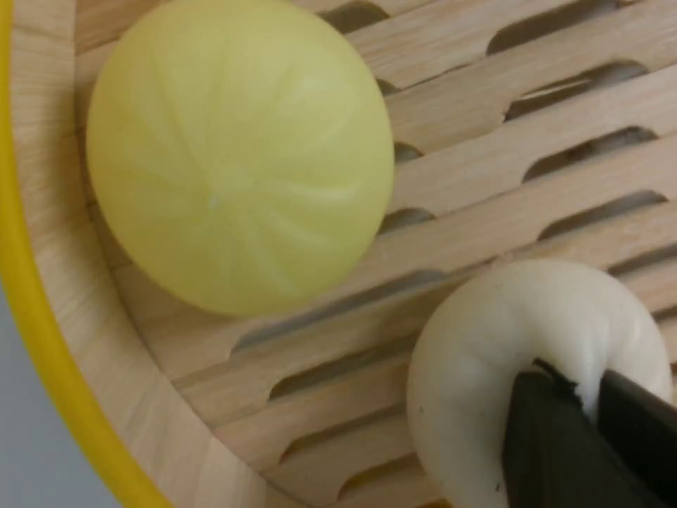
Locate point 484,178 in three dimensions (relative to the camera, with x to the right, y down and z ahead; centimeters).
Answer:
(3.4, -1.8, 15.0)

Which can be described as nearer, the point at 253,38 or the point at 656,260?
the point at 253,38

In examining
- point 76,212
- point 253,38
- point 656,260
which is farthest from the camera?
point 656,260

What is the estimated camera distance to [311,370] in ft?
0.51

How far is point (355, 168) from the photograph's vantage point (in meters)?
0.11

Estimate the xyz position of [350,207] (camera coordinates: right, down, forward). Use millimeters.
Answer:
(2, -8, 113)

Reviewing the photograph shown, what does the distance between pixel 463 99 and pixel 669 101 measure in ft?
0.15

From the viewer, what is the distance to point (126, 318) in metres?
0.15

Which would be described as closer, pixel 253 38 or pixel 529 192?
pixel 253 38

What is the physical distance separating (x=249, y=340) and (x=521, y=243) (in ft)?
0.23

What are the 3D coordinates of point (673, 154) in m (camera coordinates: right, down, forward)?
(0.077, -0.023, 0.150)

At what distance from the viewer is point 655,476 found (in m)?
0.09

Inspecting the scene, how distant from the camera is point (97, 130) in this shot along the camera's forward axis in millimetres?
110

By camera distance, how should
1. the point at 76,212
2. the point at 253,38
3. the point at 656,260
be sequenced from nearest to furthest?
1. the point at 253,38
2. the point at 76,212
3. the point at 656,260

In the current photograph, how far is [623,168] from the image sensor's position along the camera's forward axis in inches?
5.94

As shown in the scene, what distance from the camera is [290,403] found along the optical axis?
157 millimetres

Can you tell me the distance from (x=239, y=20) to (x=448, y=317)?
0.223 ft

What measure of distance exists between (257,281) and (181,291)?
0.56 inches

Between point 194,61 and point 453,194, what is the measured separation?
0.232ft

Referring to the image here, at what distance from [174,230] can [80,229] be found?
0.04m

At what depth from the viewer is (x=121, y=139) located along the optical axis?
10.7 cm

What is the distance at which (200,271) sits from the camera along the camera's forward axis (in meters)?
0.11

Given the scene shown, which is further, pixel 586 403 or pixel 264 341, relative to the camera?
pixel 264 341
